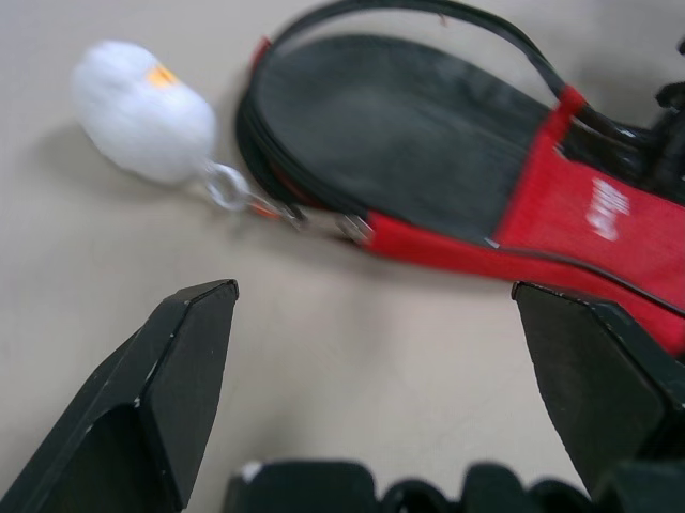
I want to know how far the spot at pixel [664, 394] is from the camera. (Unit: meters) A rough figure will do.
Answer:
0.06 m
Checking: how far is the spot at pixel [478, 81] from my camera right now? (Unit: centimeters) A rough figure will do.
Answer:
23 cm
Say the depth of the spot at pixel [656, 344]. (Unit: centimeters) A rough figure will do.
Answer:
7 cm
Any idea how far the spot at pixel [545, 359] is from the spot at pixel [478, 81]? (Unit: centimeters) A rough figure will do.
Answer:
19 cm
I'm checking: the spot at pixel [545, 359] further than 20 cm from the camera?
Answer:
no
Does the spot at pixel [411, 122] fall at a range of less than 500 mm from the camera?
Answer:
yes
